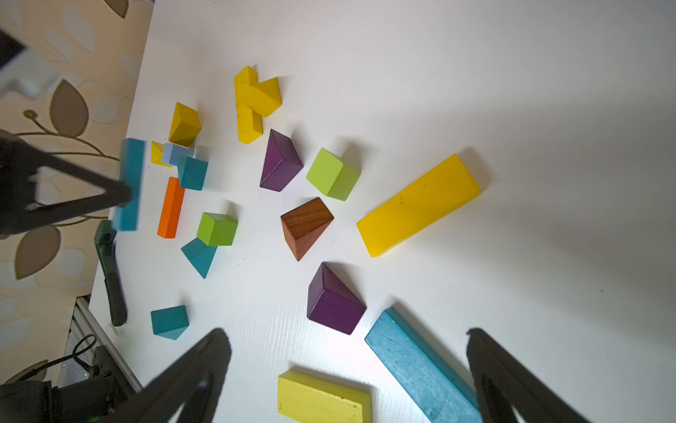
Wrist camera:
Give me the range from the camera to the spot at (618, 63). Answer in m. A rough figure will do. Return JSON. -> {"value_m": 0.14}
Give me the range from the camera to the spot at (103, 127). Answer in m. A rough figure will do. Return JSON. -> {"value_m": 0.61}
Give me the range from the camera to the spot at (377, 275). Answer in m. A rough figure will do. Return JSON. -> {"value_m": 0.20}
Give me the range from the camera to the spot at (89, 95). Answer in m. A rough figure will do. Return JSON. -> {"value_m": 0.58}
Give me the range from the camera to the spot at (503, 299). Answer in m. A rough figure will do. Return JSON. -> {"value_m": 0.15}
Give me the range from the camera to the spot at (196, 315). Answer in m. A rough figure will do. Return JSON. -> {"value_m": 0.33}
